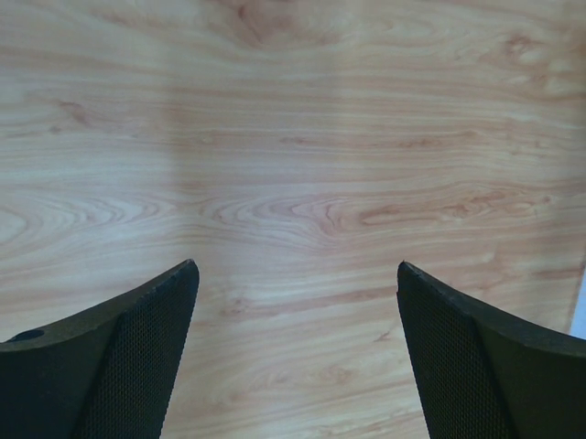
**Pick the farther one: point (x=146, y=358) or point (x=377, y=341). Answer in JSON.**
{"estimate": "point (x=377, y=341)"}

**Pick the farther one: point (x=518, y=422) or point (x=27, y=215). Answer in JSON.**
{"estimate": "point (x=27, y=215)"}

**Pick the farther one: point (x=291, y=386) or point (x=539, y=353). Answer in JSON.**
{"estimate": "point (x=291, y=386)"}

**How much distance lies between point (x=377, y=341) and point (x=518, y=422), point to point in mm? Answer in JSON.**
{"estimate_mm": 396}

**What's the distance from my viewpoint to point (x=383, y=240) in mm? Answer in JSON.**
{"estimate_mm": 409}

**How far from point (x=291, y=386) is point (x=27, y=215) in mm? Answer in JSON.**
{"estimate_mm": 319}

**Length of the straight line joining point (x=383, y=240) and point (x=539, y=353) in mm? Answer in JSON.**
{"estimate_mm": 352}

